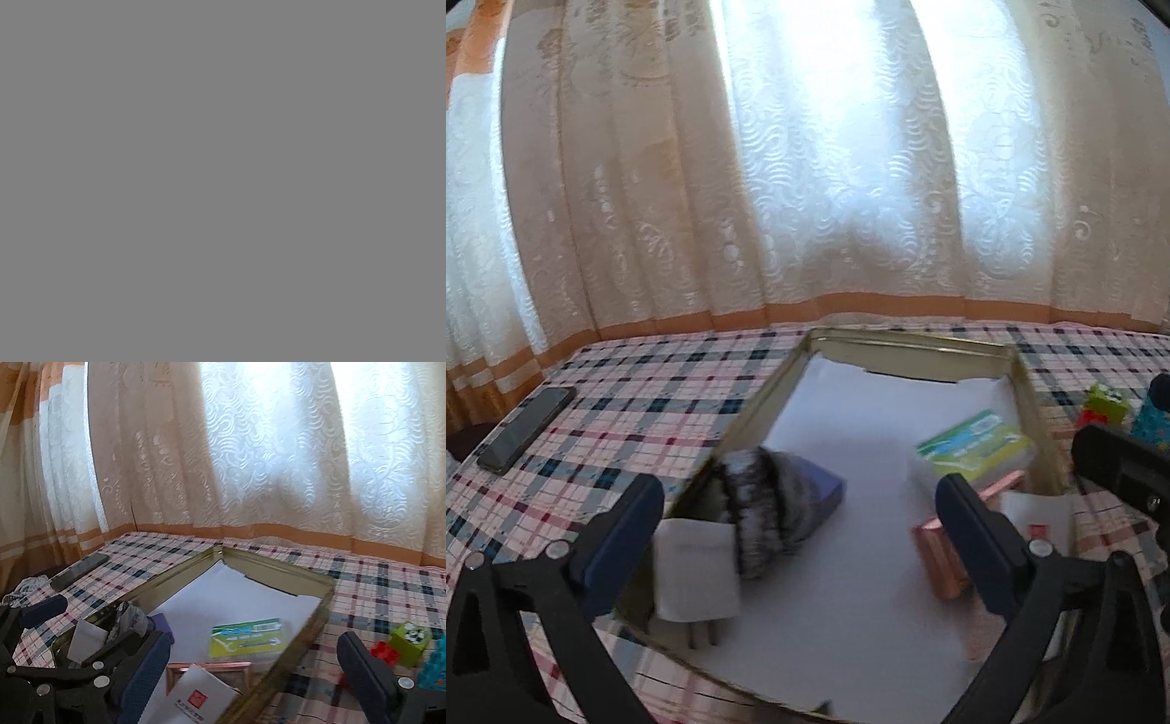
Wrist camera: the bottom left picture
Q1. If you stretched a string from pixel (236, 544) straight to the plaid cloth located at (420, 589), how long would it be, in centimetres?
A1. 37.2 cm.

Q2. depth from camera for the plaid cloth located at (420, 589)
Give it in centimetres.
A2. 26.4 cm.

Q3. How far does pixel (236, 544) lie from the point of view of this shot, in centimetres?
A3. 50.0 cm.

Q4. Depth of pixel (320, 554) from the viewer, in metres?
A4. 0.411 m.

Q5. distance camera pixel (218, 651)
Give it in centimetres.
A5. 19.6 cm.

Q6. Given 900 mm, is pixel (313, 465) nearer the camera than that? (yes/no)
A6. Yes.

